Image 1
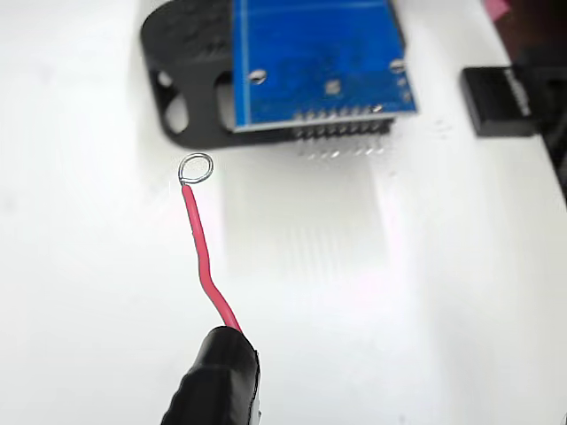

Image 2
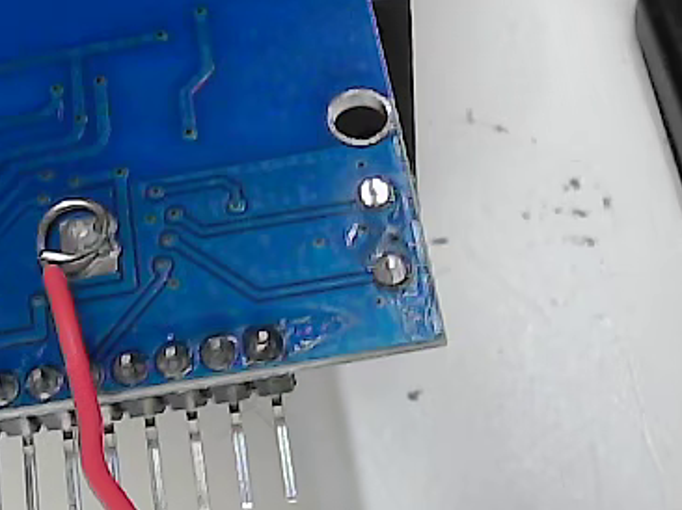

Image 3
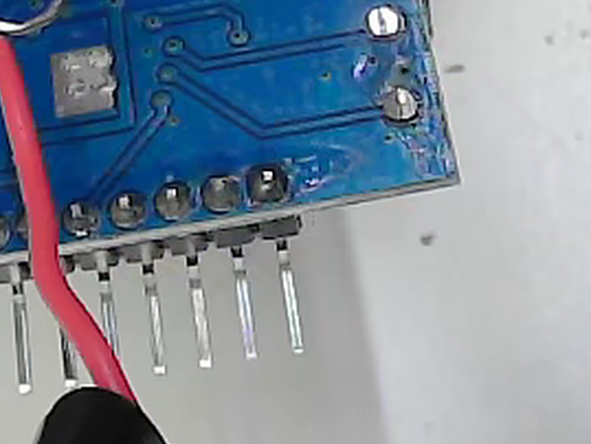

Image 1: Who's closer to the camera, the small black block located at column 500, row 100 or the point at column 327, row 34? point at column 327, row 34
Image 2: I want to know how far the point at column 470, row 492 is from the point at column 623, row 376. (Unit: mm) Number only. 35
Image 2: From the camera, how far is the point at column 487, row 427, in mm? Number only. 218
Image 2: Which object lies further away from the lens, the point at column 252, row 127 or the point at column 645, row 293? point at column 645, row 293
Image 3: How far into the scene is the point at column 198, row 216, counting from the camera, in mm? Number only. 169
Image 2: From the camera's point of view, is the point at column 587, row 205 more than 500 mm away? no
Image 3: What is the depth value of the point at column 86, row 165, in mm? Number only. 172
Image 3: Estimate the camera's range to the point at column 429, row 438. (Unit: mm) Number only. 229
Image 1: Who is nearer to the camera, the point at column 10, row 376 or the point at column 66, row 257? point at column 10, row 376
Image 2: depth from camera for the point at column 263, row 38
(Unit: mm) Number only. 170
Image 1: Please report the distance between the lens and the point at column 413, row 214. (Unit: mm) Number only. 351
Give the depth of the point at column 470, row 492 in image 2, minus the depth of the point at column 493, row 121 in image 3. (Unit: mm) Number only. -35
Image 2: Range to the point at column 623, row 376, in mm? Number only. 221
